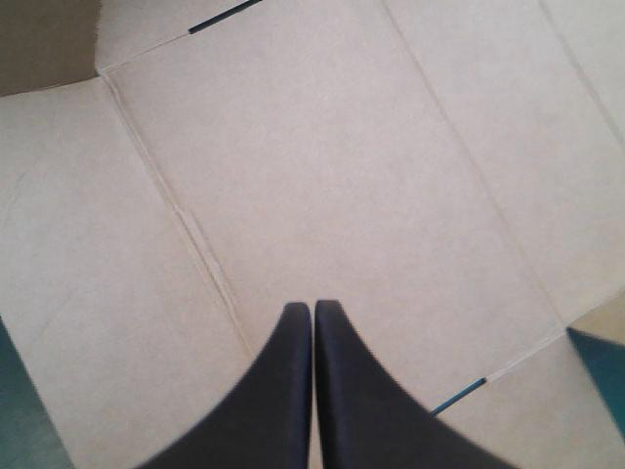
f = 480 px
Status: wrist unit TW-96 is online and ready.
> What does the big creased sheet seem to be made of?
Cardboard
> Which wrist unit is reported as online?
The wrist unit reported as online is TW-96.
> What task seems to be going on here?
Handling or folding a flattened box
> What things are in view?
A creased, opened-out sheet with slots, a teal-green surface beneath it, and two dark gripper fingers.
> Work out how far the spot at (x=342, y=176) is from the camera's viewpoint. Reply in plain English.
11.8 inches, roughly.
